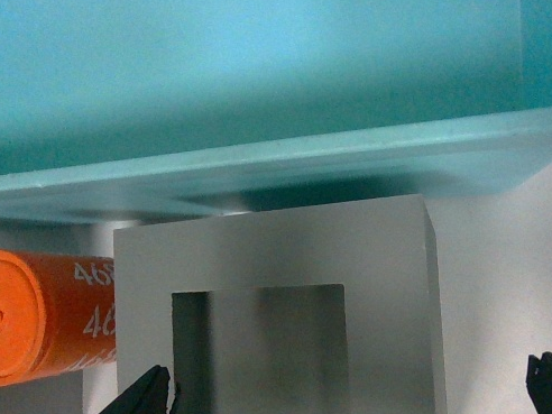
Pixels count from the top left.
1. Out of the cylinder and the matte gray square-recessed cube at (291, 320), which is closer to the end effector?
matte gray square-recessed cube
